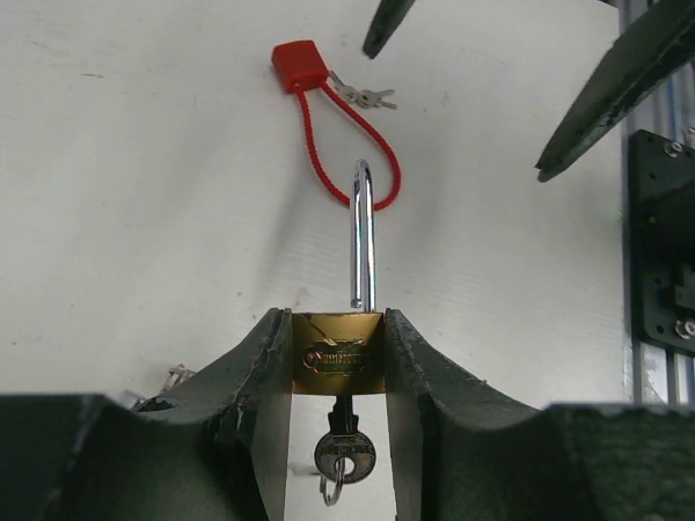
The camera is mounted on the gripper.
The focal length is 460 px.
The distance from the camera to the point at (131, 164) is 29.0 centimeters.
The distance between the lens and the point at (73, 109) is 29.4 centimeters.
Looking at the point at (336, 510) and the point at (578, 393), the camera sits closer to the point at (336, 510).
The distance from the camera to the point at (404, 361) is 10.0 centimeters.
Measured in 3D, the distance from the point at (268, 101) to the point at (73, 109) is 12.9 centimeters.
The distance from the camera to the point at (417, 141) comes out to 35.2 centimeters.
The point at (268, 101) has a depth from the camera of 33.3 centimeters.
